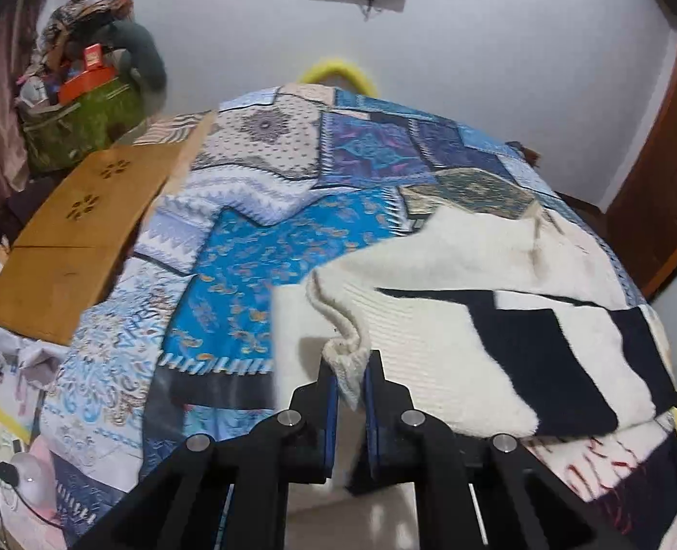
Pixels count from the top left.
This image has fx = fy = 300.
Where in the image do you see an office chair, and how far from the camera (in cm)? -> I'd need a view that shows the office chair, and this one doesn't.
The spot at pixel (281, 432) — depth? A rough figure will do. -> About 7 centimeters from the camera.
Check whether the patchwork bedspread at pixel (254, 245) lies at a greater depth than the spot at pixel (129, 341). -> yes
